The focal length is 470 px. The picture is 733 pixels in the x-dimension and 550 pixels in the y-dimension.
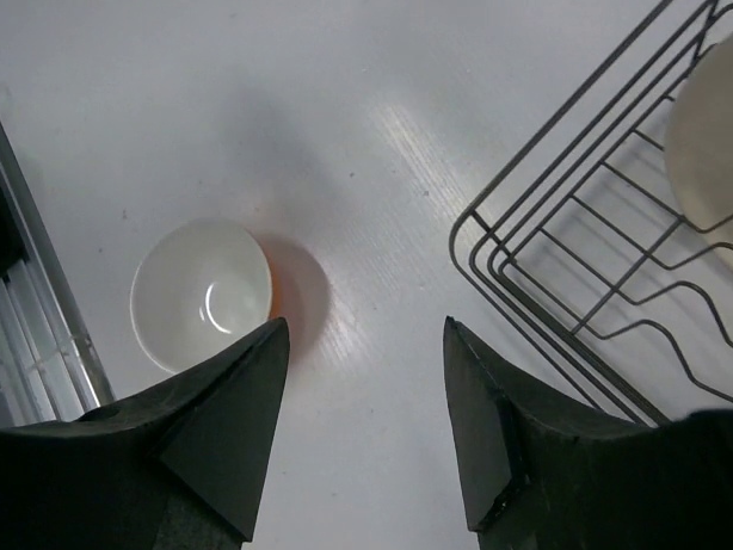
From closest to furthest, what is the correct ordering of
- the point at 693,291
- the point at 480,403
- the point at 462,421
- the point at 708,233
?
the point at 480,403, the point at 462,421, the point at 708,233, the point at 693,291

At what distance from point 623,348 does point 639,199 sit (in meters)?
0.102

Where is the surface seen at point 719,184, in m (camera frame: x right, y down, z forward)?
(0.194, -0.050, 0.250)

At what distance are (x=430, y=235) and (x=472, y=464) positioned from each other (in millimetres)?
265

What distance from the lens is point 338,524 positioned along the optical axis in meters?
0.344

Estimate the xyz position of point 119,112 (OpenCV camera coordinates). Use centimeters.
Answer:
(-24.1, -15.9, 46.2)

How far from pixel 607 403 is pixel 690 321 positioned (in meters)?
0.075

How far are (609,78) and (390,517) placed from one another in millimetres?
353

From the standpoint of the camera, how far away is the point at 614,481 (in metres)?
0.044

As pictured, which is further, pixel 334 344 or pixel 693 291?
pixel 334 344

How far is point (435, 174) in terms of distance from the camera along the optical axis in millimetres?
360

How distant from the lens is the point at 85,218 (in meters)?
0.455

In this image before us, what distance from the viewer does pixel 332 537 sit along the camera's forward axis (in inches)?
13.52

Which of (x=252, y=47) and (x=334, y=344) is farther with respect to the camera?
(x=252, y=47)

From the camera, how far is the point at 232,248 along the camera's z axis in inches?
15.68

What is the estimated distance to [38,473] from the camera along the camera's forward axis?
0.160 ft

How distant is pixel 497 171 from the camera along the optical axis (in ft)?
1.136

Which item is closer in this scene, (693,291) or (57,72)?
(693,291)

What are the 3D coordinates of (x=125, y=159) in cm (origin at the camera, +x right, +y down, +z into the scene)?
(-22.9, -11.0, 45.1)

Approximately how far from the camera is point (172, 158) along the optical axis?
0.435 meters

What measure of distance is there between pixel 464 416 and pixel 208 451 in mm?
56

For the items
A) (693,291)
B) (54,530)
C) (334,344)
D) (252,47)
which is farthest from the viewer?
(252,47)

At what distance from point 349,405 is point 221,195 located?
211 mm
